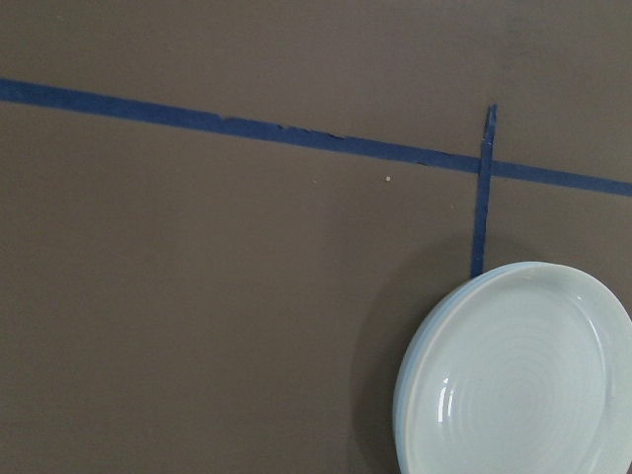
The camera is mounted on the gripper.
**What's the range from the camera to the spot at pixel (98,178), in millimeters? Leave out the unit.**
227

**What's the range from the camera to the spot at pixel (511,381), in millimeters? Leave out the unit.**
297

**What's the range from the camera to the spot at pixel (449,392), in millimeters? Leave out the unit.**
283

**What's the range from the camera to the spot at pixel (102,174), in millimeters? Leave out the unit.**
227

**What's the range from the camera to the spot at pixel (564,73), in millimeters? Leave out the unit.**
312

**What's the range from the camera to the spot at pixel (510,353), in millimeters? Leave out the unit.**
295

